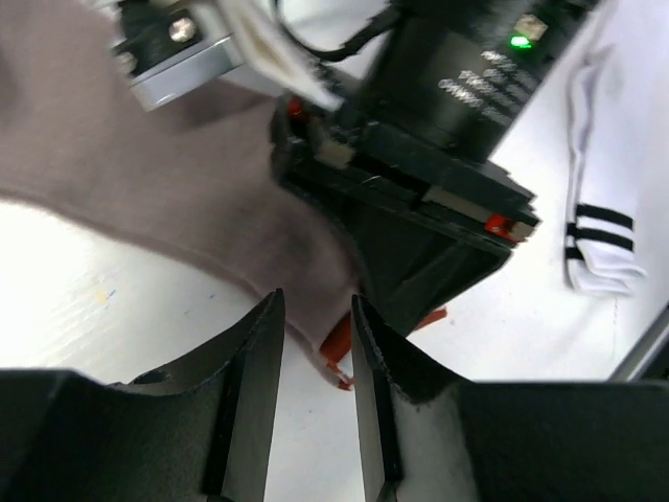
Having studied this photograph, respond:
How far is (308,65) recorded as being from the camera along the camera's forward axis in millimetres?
124

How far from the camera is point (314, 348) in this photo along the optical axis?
0.686ft

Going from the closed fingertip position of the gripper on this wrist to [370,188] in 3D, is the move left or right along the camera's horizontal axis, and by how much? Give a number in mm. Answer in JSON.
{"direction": "right", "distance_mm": 18}

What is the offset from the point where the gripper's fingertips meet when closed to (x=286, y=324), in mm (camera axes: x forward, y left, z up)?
(56, 17, -18)

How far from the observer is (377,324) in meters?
0.111

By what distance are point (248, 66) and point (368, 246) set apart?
0.350 feet

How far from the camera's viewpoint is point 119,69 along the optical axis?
17.1 cm

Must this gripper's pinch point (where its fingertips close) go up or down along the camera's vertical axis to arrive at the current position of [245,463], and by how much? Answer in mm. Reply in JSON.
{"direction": "down", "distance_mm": 24}

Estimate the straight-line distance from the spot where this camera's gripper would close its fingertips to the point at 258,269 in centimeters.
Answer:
5.8

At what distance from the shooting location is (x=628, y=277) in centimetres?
30.4

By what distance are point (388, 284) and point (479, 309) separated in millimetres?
111

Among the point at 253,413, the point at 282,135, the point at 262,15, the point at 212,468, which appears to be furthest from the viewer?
the point at 282,135

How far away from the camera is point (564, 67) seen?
30.0cm

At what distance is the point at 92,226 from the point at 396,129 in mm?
130

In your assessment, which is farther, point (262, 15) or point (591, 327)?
point (591, 327)

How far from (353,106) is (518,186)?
0.070 metres

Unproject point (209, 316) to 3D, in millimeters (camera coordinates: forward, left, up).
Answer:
(188, 57, -29)

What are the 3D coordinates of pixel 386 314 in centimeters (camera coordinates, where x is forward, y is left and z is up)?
(19.1, -2.5, -2.8)

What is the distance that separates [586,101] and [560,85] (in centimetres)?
2.4

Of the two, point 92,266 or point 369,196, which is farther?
point 92,266

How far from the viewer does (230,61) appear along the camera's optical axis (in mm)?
123

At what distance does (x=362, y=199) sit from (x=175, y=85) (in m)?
0.069

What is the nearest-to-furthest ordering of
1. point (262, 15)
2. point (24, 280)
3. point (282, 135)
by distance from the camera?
point (262, 15) < point (282, 135) < point (24, 280)

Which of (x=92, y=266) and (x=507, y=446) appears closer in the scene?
(x=507, y=446)

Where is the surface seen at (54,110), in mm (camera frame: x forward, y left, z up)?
(161, 111, 57)

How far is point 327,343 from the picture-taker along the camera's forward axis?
0.681 ft

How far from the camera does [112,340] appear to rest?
0.171m
